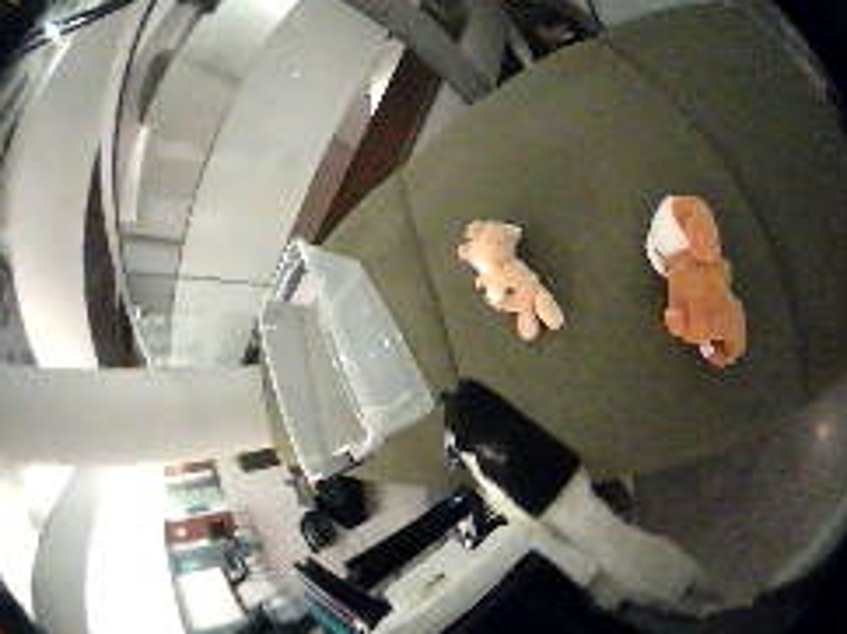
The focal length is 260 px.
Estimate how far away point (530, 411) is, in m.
0.382
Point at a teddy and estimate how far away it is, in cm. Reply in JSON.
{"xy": [512, 285], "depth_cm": 33.2}
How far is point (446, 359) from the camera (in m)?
0.490
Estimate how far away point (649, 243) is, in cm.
24.5
